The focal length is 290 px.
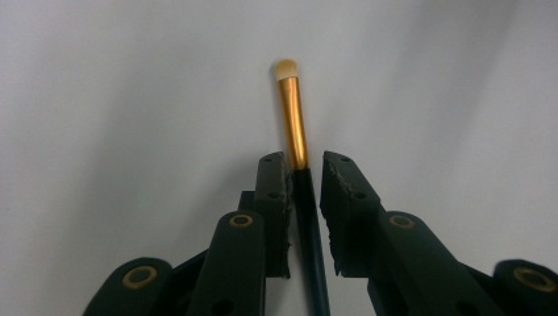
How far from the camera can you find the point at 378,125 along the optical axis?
0.416 ft

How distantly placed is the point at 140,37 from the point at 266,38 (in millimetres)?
52

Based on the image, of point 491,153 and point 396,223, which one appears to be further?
point 491,153

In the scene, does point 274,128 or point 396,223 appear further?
point 274,128

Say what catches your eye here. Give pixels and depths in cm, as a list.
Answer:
- small makeup brush (294, 112): 11.5 cm

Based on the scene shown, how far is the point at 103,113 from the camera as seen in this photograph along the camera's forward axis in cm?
11.5

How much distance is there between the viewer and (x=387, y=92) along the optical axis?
12.7 cm

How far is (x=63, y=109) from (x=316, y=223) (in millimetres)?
109

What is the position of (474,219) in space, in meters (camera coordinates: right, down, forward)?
(0.090, 0.028, 0.130)

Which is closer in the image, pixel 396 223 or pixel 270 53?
pixel 396 223

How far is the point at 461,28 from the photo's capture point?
131mm

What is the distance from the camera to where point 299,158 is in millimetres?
100

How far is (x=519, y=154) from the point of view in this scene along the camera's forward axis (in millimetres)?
133

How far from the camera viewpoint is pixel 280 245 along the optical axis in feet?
0.24

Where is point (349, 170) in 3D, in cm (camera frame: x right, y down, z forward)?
(2.1, 0.4, 8.6)

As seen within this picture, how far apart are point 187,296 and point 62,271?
0.278ft

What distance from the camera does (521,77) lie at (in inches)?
5.24

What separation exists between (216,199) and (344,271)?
0.201 ft
